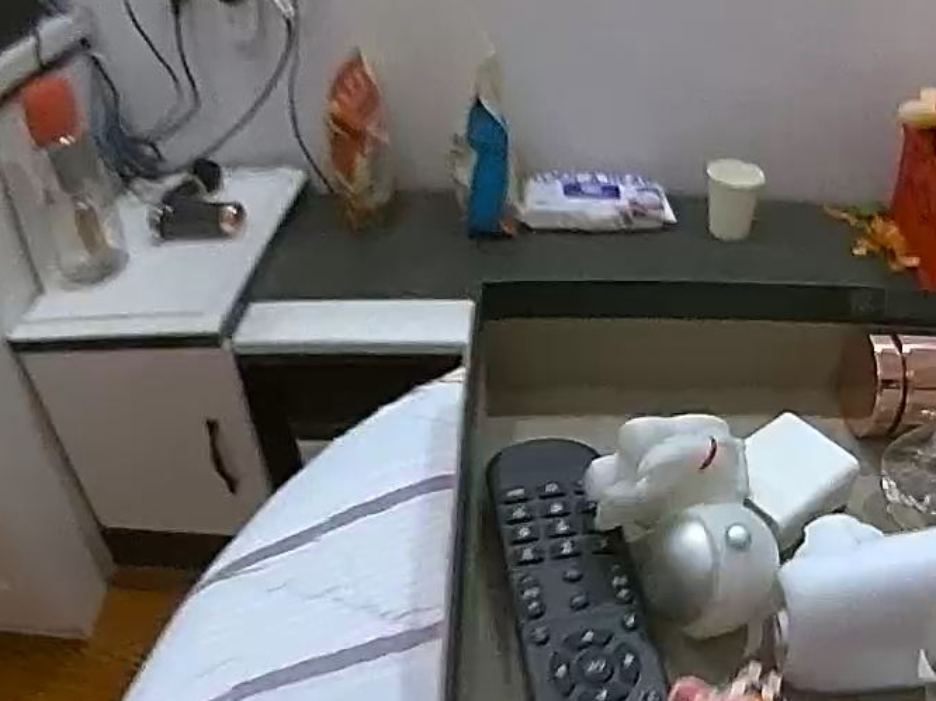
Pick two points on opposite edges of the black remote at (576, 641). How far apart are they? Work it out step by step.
Actual span ≈ 4.2 cm
Edges: (517, 652), (647, 630)
Span in pixels = sqrt((647 - 517)^2 + (652 - 630)^2) = 132 px
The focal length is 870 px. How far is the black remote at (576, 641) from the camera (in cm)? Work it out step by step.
Distance from the camera = focal length * actual span / span in pixels = 870 * 4.2 / 132 = 27.7 cm
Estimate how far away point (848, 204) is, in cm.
118.1
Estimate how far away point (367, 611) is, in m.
0.296
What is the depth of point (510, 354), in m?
0.356
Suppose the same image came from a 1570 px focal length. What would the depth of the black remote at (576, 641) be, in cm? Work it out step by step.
Distance from the camera = focal length * actual span / span in pixels = 1570 * 4.2 / 132 = 50.0 cm
